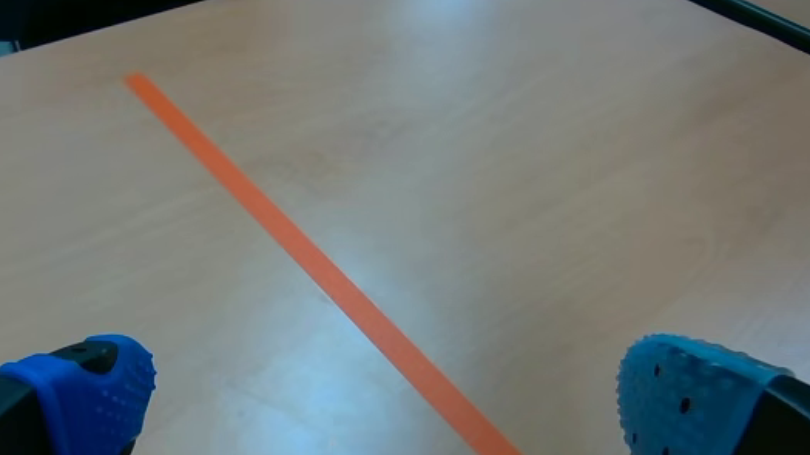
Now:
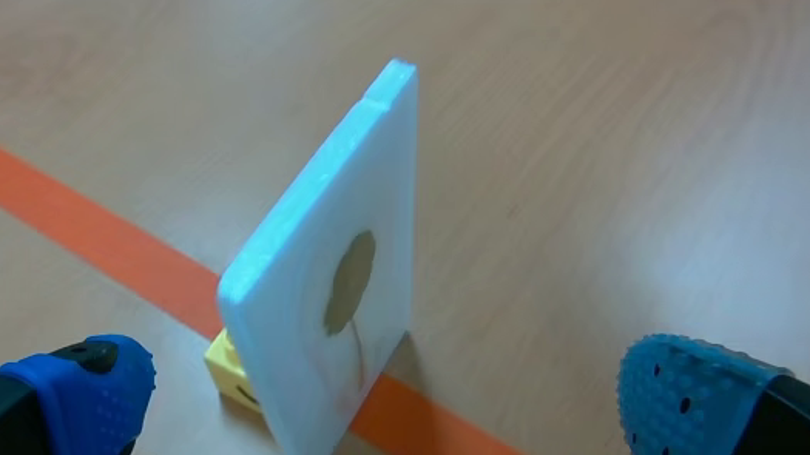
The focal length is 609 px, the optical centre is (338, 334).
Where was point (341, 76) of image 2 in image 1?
[456, 216]
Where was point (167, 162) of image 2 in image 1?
[357, 237]
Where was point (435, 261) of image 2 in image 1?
[471, 321]
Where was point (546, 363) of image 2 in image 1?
[506, 379]
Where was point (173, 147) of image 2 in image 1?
[362, 230]
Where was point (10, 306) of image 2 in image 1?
[272, 283]
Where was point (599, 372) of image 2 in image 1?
[528, 390]
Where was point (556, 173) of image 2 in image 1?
[546, 297]
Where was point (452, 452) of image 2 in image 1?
[450, 401]
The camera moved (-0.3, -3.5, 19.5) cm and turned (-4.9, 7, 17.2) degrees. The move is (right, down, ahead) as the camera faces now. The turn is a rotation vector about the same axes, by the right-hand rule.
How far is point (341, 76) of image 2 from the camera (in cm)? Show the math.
In image 1: (456, 216)
Lens distortion: small
With the camera's turn undone = (456, 216) rotated by (4.9, -7, -17.2) degrees = (335, 144)
Shift in y = 144 - 76 = 68 px
Pixels from centre = 144 - 334 = -190 px
Depth = (focal length * move down - pixels from centre * move ahead) / shift = (609 * (-3.5) - (-190) * 19.5) / 68 = (-2131.5 - (-3705)) / 68 = 1573.5 / 68 = 23.1 cm
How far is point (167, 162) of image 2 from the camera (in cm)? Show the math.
In image 1: (357, 237)
Lens distortion: small
With the camera's turn undone = (357, 237) rotated by (4.9, -7, -17.2) degrees = (245, 193)
Shift in x = 245 - 167 = 78 px
Pixels from centre = 245 - 338 = -93 px
Depth = (focal length * move right - pixels from centre * move ahead) / shift = (609 * (-0.3) - (-93) * 19.5) / 78 = (-182.7 - (-1813.5)) / 78 = 1630.8 / 78 = 20.9 cm
